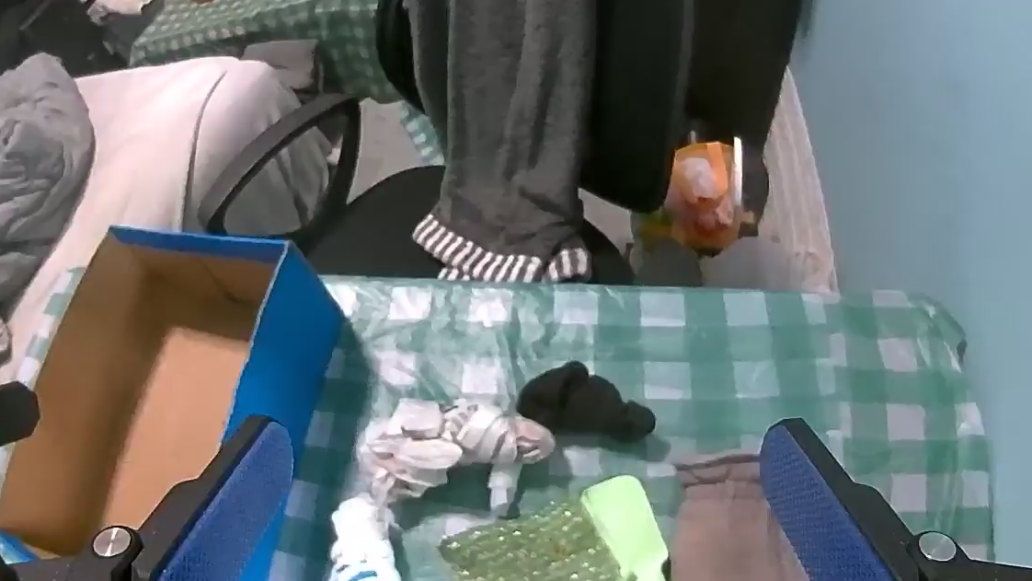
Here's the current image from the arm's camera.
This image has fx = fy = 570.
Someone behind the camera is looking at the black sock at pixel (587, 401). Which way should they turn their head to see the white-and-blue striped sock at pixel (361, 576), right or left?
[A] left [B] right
[A]
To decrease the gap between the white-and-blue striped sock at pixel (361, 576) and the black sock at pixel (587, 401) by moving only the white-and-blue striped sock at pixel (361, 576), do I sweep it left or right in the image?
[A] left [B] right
[B]
